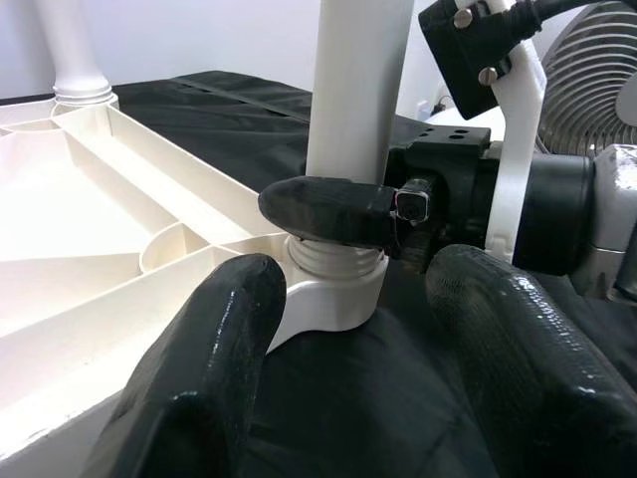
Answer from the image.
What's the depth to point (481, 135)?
15 cm.
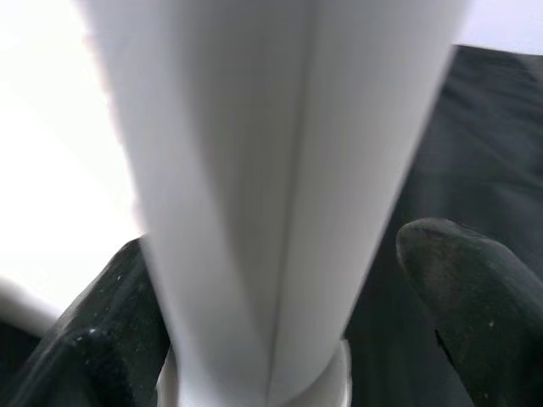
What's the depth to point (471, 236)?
8 cm.
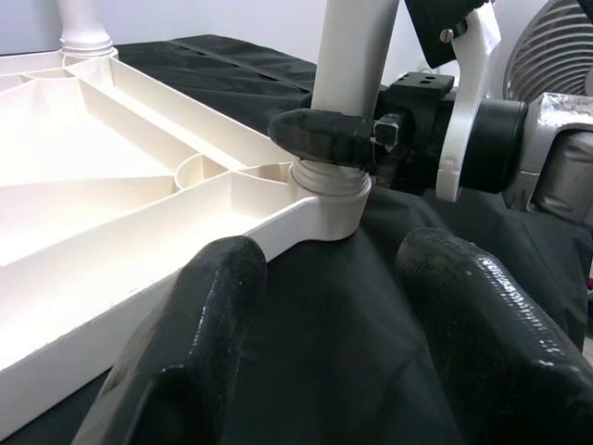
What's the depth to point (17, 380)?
11 cm.
